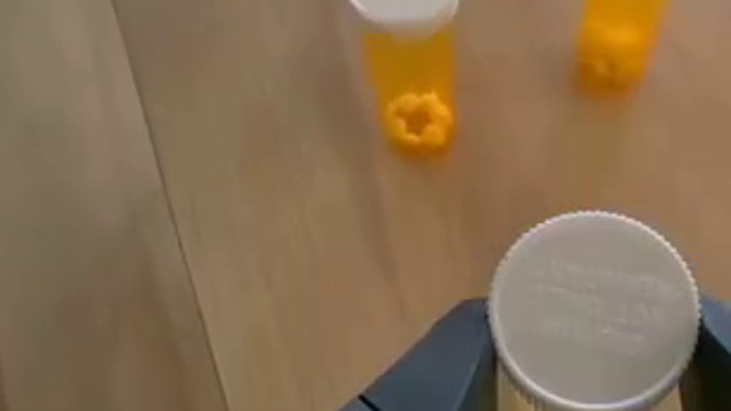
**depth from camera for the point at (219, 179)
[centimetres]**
about 23.2 centimeters

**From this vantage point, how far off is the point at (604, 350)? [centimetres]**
about 8.8 centimeters

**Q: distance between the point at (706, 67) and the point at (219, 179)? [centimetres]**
about 15.2 centimeters

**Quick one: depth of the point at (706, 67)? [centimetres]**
about 22.8 centimeters

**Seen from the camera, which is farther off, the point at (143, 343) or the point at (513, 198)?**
the point at (143, 343)

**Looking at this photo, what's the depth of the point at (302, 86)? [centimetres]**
about 24.4 centimeters

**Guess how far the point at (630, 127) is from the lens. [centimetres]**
about 22.1 centimeters

